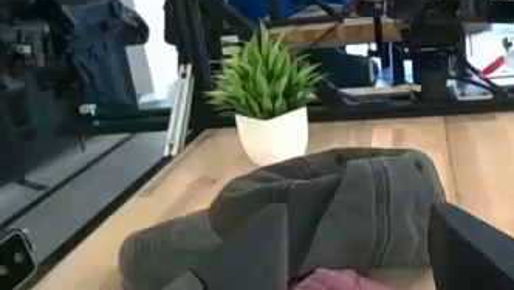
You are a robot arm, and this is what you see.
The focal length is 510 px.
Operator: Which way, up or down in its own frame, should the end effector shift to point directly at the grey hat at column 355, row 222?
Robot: down
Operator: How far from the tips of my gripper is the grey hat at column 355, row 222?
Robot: 0.269 meters
